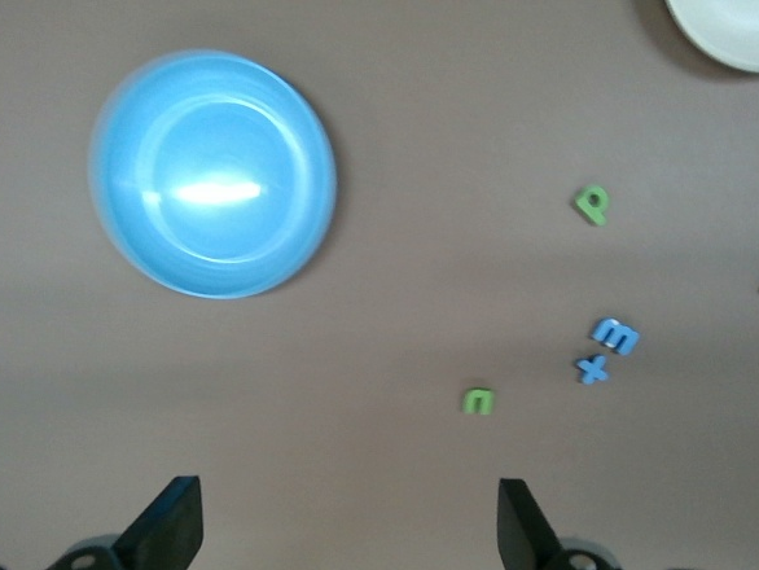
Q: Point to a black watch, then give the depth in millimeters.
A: The camera can't see the black watch from here.
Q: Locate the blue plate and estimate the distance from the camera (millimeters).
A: x=213, y=175, 436 millimeters
